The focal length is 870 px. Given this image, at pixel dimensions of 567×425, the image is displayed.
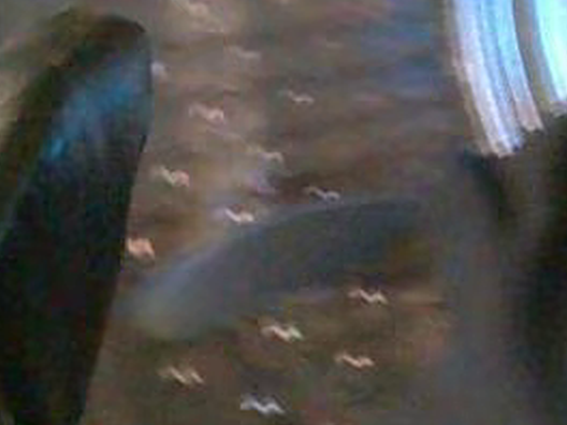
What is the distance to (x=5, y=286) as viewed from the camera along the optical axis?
6.4 cm

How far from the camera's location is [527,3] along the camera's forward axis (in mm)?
542

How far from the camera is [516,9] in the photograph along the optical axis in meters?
0.543

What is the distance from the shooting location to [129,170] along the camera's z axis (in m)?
0.089

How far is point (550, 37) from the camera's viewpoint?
546 millimetres

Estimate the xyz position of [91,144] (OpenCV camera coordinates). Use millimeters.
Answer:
(-17, -6, 76)

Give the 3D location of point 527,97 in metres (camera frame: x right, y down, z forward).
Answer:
(0.160, -0.076, 0.551)

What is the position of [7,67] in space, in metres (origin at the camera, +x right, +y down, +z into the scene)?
(-0.024, -0.013, 0.076)

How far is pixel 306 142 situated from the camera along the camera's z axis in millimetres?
496

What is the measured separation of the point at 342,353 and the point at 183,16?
0.195m

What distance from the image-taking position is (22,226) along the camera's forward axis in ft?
0.213

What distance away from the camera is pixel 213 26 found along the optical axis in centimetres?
46.7

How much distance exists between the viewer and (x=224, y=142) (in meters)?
0.474
